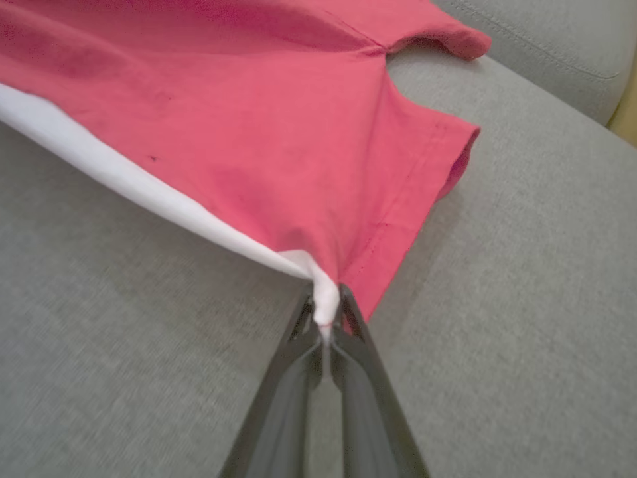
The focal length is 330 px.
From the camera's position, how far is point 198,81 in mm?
204

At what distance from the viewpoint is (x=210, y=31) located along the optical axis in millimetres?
226

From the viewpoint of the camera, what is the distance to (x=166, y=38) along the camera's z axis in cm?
22.0

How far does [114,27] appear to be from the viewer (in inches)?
8.30

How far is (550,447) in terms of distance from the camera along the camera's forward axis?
0.123m
